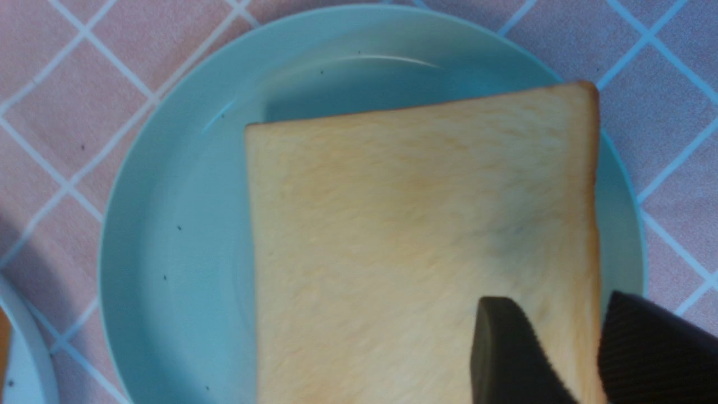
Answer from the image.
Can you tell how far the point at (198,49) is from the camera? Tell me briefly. About 0.211 m.
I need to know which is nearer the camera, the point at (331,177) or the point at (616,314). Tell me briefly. That would be the point at (616,314).
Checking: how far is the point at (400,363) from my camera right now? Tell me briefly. Looks like 0.155 m.
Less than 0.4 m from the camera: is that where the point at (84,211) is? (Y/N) Y
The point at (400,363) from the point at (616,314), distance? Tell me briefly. About 0.068 m, straight-line.
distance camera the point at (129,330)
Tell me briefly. It's 0.191 m away.
